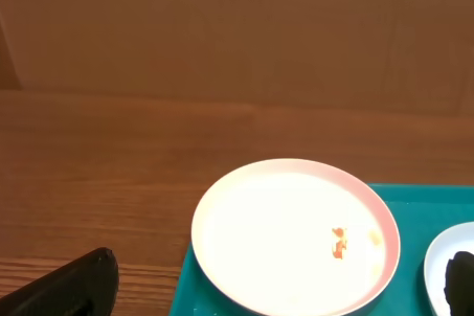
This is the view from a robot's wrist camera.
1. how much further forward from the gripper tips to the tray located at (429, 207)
About 24.5 cm along the axis.
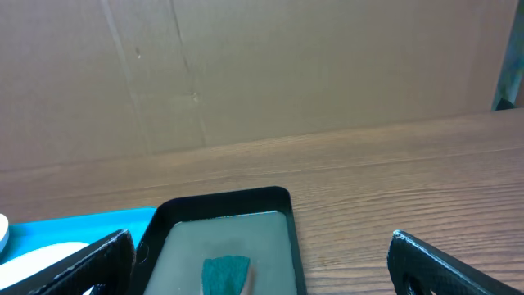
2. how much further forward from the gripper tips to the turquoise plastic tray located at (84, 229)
About 25.0 cm along the axis.
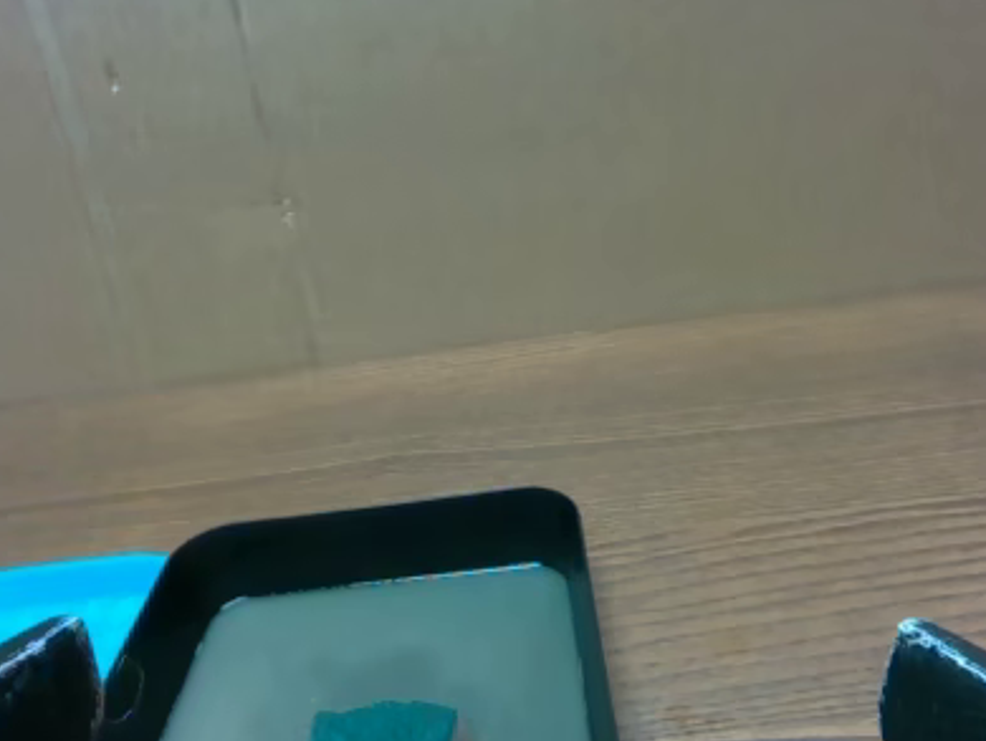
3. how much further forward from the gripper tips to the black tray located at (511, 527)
About 24.1 cm along the axis.
